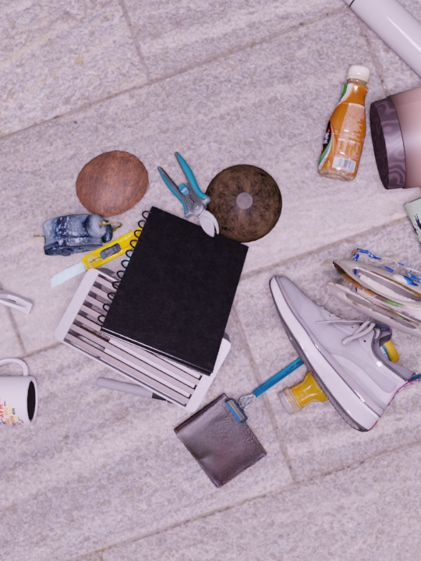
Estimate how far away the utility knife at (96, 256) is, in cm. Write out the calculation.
Edges: (50, 283), (139, 236)
Actual span across the view ≈ 15.7 cm
Span in the image = √((139 - 50)² + (283 - 236)²) = 101 px
Focal length ≈ 720 px
Distance = focal length · actual span / span in the image = 720 · 15.7 / 101 = 111.9 cm
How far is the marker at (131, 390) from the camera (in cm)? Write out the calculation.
Edges: (96, 384), (165, 399)
Actual span across the view ≈ 11.1 cm
Span in the image = √((165 - 96)² + (399 - 384)²) = 71 px
Distance = focal length · actual span / span in the image = 720 · 11.1 / 71 = 112.6 cm
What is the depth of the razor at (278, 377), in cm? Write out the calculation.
Edges: (236, 419), (299, 357)
Actual span across the view ≈ 13.7 cm
Span in the image = √((299 - 236)² + (419 - 357)²) = 88 px
Distance = focal length · actual span / span in the image = 720 · 13.7 / 88 = 112.1 cm
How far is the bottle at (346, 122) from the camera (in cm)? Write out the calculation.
Edges: (362, 65), (334, 179)
Actual span across the view ≈ 17.4 cm
Span in the image = √((362 - 334)² + (179 - 65)²) = 117 px
Distance = focal length · actual span / span in the image = 720 · 17.4 / 117 = 107.1 cm
